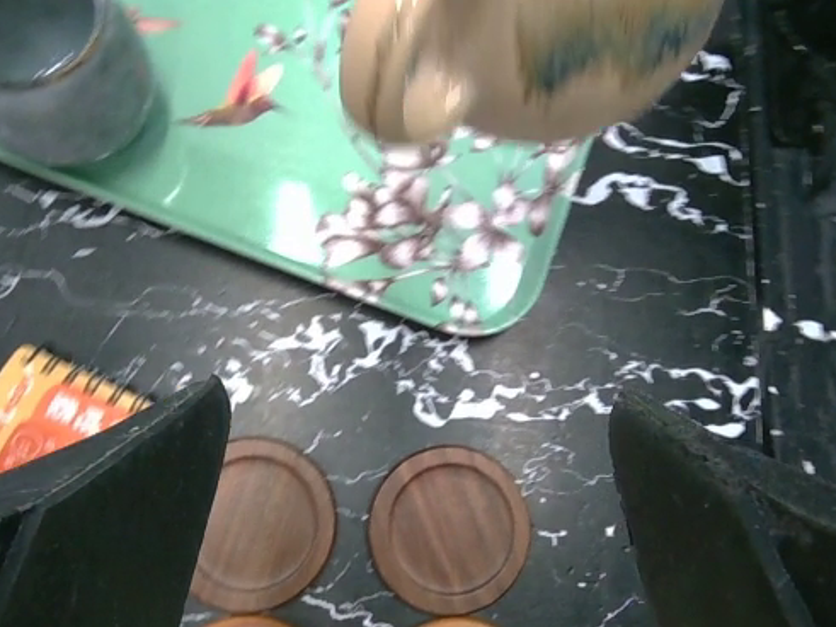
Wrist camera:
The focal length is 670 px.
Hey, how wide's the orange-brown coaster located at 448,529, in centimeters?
Roughly 8.9 centimeters
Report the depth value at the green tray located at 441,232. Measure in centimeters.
Roughly 40.6 centimeters
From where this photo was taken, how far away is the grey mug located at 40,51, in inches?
Roughly 14.8 inches
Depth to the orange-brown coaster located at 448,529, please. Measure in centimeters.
Roughly 36.4 centimeters
